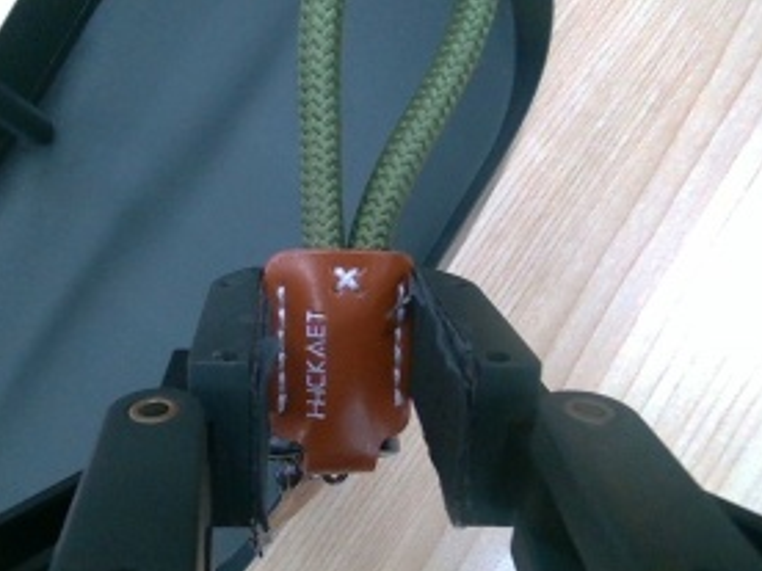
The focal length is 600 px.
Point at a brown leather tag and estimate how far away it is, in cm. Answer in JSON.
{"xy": [335, 291], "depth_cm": 9.8}
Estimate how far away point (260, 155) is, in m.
0.212
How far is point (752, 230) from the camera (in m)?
0.205
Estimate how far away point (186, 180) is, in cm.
21.3
